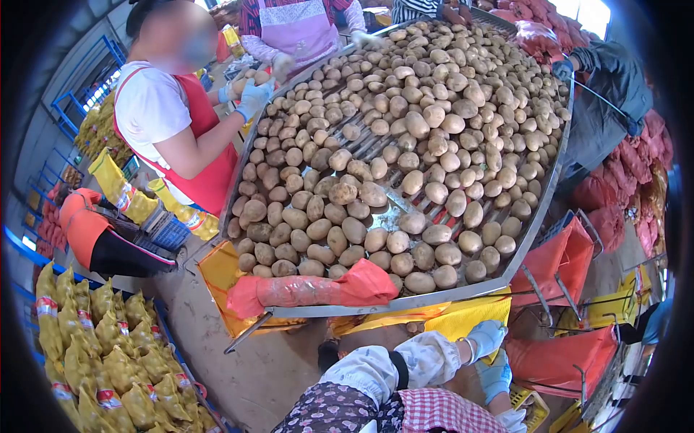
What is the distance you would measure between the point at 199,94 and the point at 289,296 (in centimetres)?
58.8

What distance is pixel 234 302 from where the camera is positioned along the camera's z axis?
452mm

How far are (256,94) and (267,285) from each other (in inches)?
20.20

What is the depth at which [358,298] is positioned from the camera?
16.07 inches

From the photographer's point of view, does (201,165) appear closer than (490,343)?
No

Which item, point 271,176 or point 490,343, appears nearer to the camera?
point 490,343

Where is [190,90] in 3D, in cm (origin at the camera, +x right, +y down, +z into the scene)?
(-40.6, -35.0, 40.5)

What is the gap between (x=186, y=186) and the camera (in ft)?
1.821

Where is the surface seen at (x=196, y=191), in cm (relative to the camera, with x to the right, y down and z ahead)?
(-46.5, -9.9, 58.6)

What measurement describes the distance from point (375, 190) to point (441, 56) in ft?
1.861

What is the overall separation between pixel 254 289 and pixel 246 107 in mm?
478

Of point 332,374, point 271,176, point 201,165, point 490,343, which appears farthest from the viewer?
point 271,176

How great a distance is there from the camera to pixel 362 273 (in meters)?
0.414

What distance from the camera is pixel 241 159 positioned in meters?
0.647

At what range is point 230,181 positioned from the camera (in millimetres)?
634

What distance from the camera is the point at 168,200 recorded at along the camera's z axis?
108.1 cm

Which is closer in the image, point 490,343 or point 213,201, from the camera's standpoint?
point 490,343

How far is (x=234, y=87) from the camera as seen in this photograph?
59.2 cm

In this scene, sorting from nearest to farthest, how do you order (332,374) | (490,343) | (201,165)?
1. (332,374)
2. (490,343)
3. (201,165)

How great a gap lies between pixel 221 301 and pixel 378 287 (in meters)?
0.537

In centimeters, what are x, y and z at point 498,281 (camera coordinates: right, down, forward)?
(33.6, 12.9, 38.3)

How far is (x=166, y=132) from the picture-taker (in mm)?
342

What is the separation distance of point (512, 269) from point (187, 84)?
91.3 centimetres
